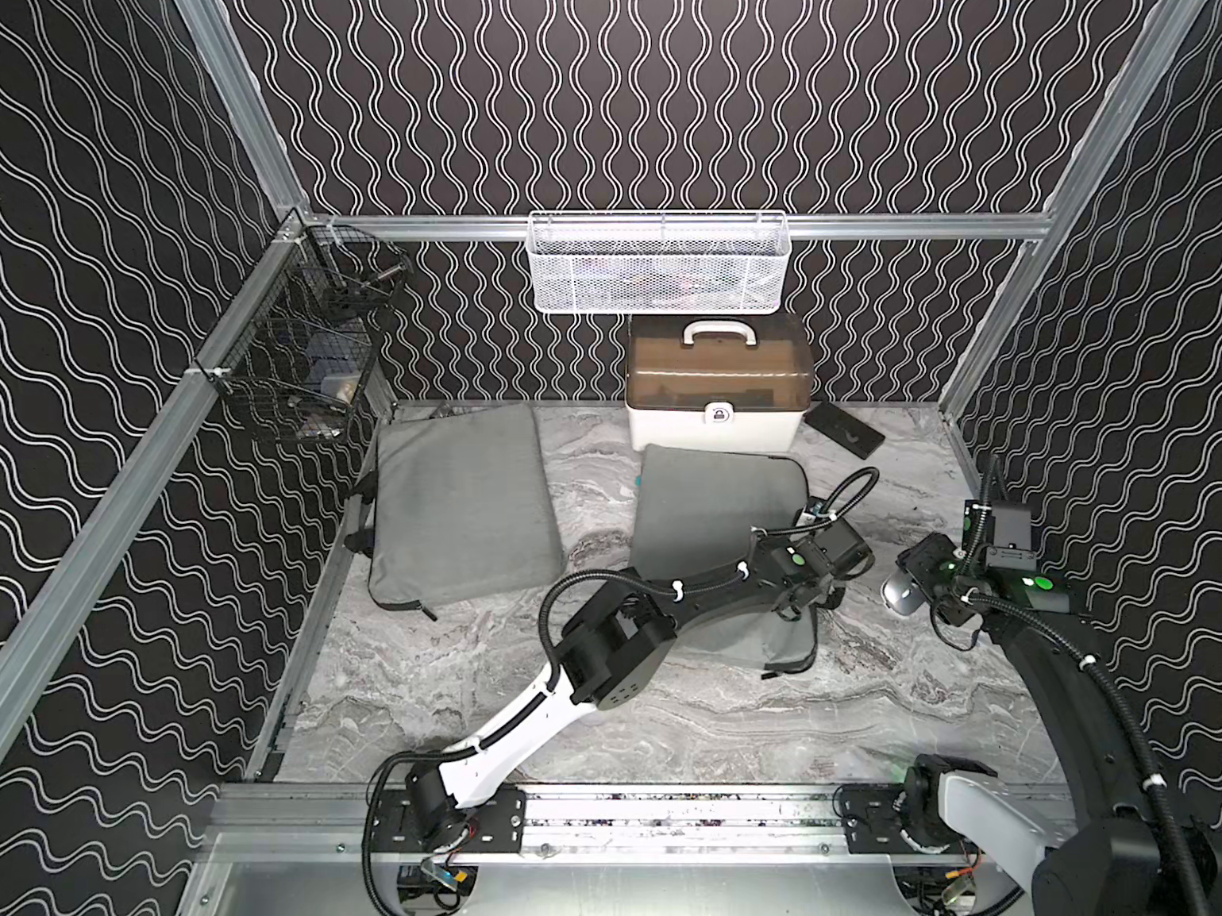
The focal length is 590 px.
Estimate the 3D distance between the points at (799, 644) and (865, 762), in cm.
17.1
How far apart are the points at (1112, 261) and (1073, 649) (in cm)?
64.0
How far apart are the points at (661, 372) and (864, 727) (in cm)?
61.3
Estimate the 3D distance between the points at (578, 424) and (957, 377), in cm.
77.7
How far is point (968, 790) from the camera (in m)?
0.614
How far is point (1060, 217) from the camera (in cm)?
92.4
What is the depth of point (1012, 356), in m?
1.077
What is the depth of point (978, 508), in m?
0.631
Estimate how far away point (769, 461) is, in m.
1.099
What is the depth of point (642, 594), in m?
0.607
